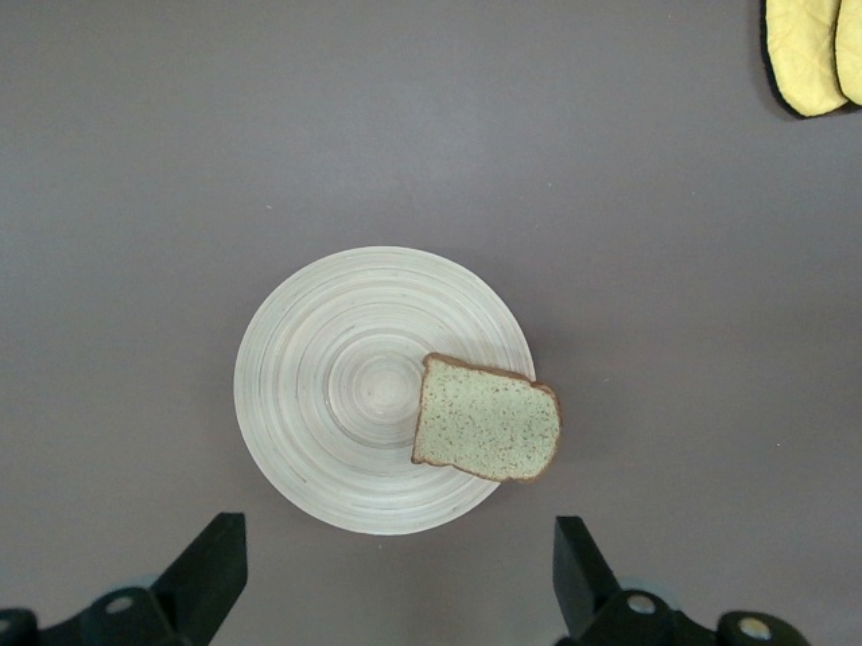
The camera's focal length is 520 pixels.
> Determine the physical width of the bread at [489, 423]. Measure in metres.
The bread at [489, 423]: about 0.138 metres.
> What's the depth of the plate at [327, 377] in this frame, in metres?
The camera is 0.541 metres from the plate at [327, 377].
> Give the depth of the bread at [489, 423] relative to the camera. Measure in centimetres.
51.1 centimetres from the camera.
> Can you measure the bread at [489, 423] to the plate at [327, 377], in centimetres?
Roughly 17.2 centimetres.
